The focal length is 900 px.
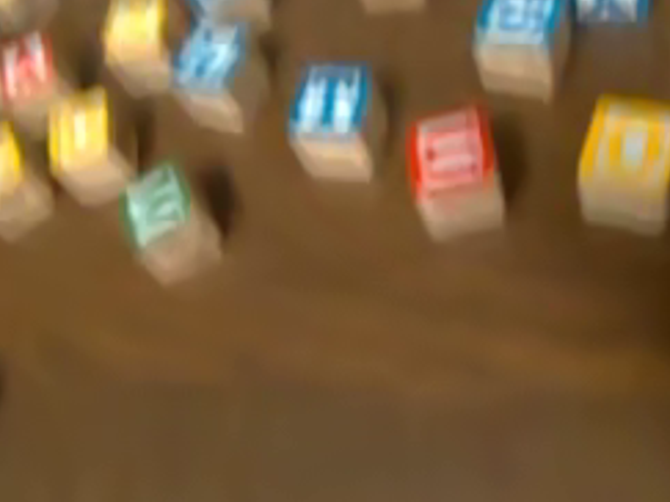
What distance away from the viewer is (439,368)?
332mm

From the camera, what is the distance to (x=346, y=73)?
36.6 cm

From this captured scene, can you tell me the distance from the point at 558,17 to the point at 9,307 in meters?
0.269

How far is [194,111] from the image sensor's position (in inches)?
16.15

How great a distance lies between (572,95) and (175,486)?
219 millimetres

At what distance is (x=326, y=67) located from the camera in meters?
0.410

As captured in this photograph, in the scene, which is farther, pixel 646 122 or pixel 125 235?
pixel 125 235

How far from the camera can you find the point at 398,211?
0.366m

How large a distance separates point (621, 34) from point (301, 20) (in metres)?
0.147

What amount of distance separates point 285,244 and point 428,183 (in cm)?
7.3

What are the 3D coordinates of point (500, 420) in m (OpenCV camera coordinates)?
(0.056, 0.057, 0.317)

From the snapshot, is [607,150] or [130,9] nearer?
[607,150]

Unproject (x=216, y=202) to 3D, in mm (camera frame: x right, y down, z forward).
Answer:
(-53, -22, 394)

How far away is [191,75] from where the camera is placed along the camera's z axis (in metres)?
0.393

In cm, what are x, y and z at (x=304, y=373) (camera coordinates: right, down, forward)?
(-1.2, 4.6, 34.7)

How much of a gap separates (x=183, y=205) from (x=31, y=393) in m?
0.106

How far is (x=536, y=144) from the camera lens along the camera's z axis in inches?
14.18

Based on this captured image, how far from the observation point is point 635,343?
0.315 m

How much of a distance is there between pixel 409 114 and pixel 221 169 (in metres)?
0.088

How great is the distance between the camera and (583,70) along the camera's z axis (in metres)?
0.369

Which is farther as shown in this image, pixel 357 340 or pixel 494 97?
pixel 494 97

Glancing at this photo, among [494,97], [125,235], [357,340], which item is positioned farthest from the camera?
[125,235]

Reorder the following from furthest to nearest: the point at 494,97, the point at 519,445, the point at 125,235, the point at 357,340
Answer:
the point at 125,235 → the point at 494,97 → the point at 357,340 → the point at 519,445
